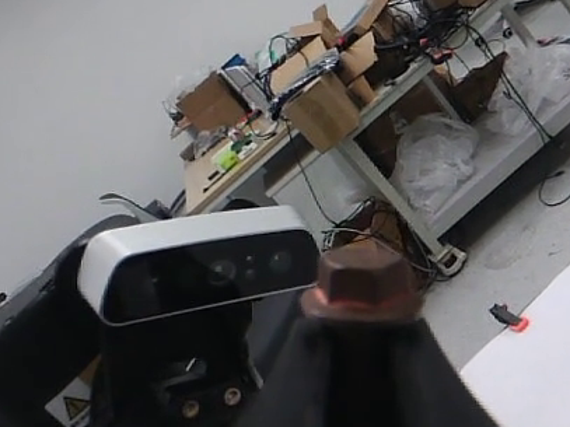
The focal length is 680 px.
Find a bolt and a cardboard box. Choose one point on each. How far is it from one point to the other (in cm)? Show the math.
Bolt: pixel (364, 283), depth ≈ 10.6 cm
Cardboard box: pixel (324, 112), depth ≈ 243.7 cm
Difference across the image ≈ 28.1 cm
Depth difference = 243.7 - 10.6 = 233.1 cm
Straight-line distance = sqrt(difference across the image^2 + depth difference^2) = sqrt(28.1^2 + 233.1^2) = 234.8 cm
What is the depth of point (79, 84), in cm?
437.2
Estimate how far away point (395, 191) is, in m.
2.681
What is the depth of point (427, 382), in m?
0.096
